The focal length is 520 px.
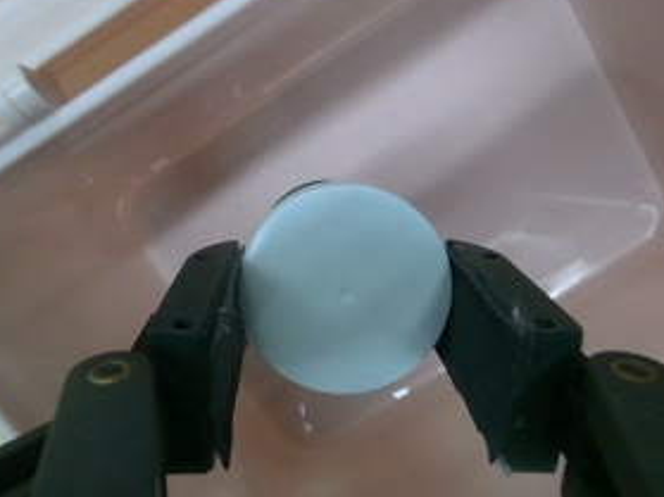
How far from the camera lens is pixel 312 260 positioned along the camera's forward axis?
9.4 centimetres

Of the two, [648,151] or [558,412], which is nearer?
[558,412]

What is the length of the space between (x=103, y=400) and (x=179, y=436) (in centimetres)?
1.8

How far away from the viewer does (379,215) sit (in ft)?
0.309

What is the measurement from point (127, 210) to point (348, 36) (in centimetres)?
11.4

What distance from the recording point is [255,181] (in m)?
0.213

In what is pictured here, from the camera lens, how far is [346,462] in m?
0.229

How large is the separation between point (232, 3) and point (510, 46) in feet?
0.542

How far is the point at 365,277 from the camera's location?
9.6cm

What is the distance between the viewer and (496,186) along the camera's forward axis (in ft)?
0.752

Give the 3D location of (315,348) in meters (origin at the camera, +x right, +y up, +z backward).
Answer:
(-0.003, -0.019, -0.097)

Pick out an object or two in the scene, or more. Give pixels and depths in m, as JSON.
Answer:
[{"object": "box floor", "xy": [550, 189], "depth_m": 0.233}, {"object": "pale blue cap", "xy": [348, 286], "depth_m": 0.095}]

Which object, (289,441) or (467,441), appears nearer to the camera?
(467,441)

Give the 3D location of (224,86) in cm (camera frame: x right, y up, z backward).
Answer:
(-4.3, 6.4, -20.3)

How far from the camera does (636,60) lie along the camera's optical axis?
213 mm

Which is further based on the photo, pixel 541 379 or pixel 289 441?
pixel 289 441

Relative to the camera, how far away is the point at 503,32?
21.6 cm

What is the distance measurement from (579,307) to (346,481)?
12.5 centimetres
